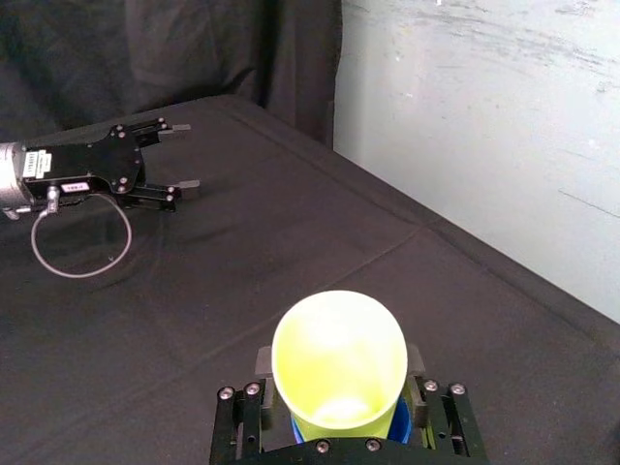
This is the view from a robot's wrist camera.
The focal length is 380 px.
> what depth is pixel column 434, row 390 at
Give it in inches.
It's roughly 6.0 in from the lens.
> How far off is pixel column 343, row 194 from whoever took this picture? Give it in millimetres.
I'd say 524 mm.
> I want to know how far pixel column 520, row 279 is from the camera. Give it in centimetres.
The depth is 39.5 cm.
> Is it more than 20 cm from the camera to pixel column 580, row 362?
yep
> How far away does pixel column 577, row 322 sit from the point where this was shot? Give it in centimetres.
Somewhere near 35.3 cm.
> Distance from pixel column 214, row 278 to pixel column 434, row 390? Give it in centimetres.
Around 29.8 cm, point to point.
